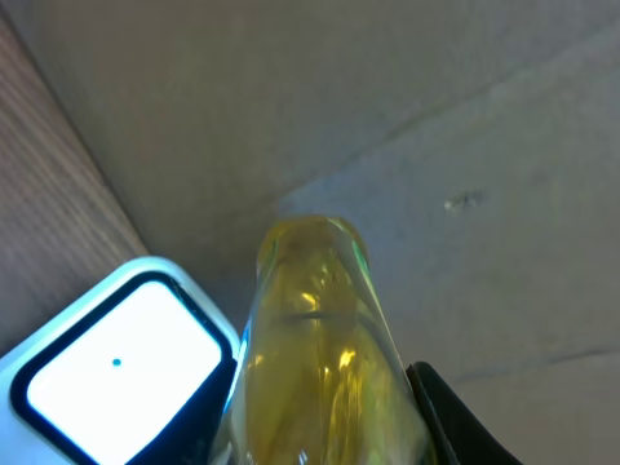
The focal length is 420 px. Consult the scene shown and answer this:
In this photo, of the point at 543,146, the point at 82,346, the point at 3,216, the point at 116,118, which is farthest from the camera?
the point at 116,118

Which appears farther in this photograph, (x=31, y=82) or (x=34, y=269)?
(x=31, y=82)

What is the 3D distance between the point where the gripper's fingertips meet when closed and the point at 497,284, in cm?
14.6

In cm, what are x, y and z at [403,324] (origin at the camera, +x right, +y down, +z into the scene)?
(5.5, 5.4, 24.4)

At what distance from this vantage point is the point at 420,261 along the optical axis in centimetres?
22.5

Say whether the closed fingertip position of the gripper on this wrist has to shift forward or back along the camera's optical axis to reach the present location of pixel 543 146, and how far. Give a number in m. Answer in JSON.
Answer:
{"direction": "forward", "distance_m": 0.082}

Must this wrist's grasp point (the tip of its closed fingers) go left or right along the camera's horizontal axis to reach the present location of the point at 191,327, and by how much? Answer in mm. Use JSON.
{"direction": "left", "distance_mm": 67}

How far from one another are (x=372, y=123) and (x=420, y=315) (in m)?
0.11

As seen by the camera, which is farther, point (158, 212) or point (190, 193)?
point (158, 212)

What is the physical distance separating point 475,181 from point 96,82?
0.26 m

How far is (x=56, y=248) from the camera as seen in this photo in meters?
0.27

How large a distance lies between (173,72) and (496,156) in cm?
19.8

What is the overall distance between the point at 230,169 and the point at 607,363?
0.764 ft

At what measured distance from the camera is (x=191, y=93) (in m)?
0.26

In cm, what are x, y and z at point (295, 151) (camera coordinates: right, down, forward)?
(-0.8, -4.6, 24.1)

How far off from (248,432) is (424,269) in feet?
0.58

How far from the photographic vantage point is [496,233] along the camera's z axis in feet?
0.66

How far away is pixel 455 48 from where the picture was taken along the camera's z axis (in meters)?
0.18

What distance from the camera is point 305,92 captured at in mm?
225

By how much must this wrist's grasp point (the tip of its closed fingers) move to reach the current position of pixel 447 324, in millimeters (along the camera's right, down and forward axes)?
(71, 17, 136)

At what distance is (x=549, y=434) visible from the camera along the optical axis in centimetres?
22.3

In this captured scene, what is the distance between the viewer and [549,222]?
0.19m

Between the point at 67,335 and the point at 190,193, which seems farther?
the point at 190,193

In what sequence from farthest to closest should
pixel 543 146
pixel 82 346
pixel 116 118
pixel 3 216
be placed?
pixel 116 118 → pixel 3 216 → pixel 82 346 → pixel 543 146

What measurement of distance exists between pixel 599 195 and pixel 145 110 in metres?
0.27

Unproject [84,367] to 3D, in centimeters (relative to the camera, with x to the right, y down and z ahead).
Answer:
(-10.2, 6.1, 19.6)

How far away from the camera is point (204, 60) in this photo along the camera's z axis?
250mm
